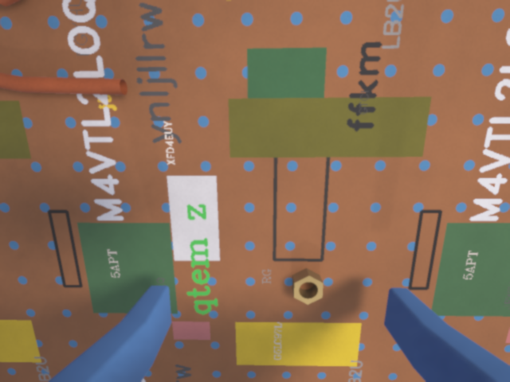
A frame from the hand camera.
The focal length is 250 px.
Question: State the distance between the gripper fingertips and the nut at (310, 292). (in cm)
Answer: roughly 2.2 cm

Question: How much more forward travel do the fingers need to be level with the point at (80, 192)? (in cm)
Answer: The point at (80, 192): 1.9 cm.

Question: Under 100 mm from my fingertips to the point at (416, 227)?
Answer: Yes.

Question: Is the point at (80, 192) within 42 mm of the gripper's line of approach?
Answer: No.

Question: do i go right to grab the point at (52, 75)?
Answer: No.

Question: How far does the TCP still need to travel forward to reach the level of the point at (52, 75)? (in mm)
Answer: The point at (52, 75) is 19 mm ahead.

